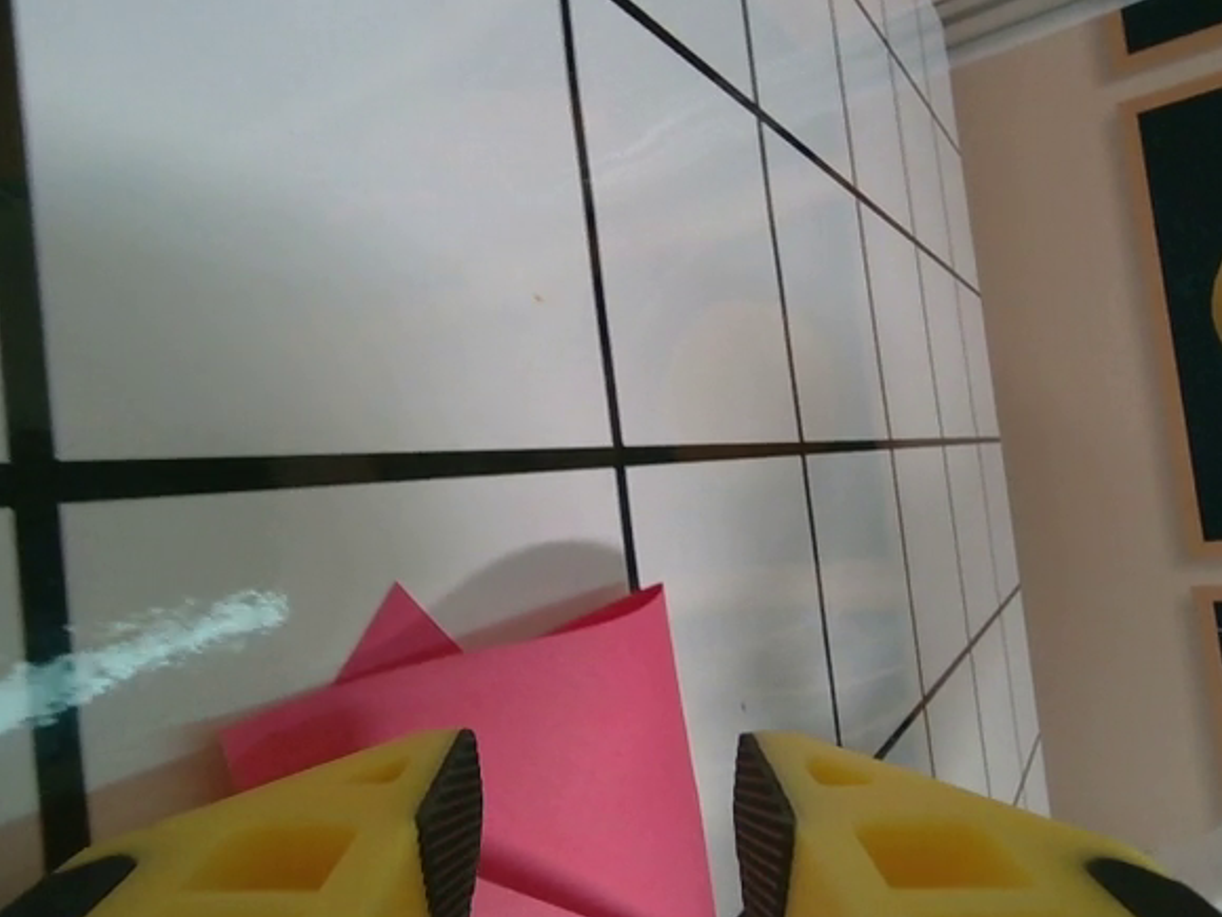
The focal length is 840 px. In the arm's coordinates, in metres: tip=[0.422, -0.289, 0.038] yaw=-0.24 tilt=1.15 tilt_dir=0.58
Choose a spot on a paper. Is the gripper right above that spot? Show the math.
Paper: at (590, 833)
Spot straight below the gripper: (424, 757)
Gap right in the image ≈ 0.036 m
Gap up in the image ≈ -0.014 m
Image right, in the arm's axes = (cos(yaw), sin(yaw)) = (cos(-0.24), sin(-0.24)) = (0.971, -0.238)
Image up, in the arm's axes = (-sin(yaw), cos(yaw)) = (0.238, 0.971)
Move = gap right × image right + gap up × image up = 0.036 × (0.971, -0.238) + (-0.014) × (0.238, 0.971) = (0.032, -0.022) m
New position = tip + move = (0.422, -0.289) + (0.032, -0.022) = (0.454, -0.311) m
Distance to move = √(0.032² + (-0.022)²) = 0.039 m
Lined up (within 0.02 m)? 0.039 ≥ 0.02, so no
